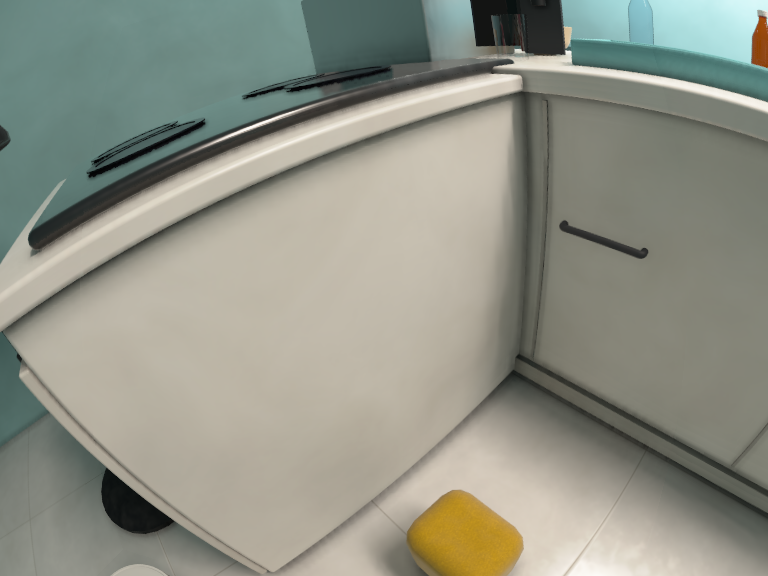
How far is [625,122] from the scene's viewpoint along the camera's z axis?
1.869 feet

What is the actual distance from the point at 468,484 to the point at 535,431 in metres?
0.253

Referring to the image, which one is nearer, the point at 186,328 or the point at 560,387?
the point at 186,328

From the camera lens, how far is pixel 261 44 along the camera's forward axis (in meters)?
1.450

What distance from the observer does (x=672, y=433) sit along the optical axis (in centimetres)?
77.7

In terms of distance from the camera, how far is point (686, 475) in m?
0.745

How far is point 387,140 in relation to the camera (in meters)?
0.531

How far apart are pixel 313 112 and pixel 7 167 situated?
144.3cm

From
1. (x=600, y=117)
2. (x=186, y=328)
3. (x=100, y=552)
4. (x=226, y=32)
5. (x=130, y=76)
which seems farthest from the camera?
(x=226, y=32)

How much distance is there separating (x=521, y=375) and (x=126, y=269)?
113.5 centimetres

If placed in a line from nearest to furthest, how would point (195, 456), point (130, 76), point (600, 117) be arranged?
point (195, 456) < point (600, 117) < point (130, 76)

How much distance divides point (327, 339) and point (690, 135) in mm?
713

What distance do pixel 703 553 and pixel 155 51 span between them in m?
2.441

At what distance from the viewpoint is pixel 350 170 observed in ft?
1.676

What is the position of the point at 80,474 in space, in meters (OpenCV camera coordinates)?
(-1.167, 0.717, 1.040)

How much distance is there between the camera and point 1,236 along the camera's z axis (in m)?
0.995

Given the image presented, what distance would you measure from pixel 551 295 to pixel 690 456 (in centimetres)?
60.6

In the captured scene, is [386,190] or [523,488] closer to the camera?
[386,190]

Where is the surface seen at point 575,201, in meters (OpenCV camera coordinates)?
(0.412, -0.186, 0.749)

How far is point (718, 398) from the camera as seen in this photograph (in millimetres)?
630

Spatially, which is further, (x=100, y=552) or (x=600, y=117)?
(x=100, y=552)

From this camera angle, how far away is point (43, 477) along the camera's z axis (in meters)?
1.017

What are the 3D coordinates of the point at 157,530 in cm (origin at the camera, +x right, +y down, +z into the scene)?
(-68.8, 73.7, 87.0)
